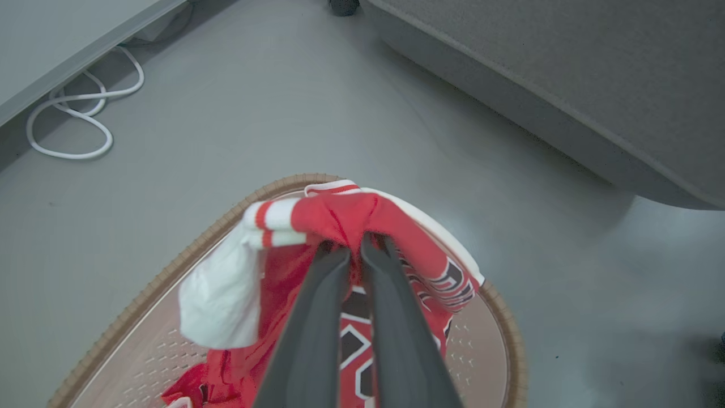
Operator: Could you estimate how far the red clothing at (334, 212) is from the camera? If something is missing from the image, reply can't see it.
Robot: It's roughly 3.4 inches from the lens.
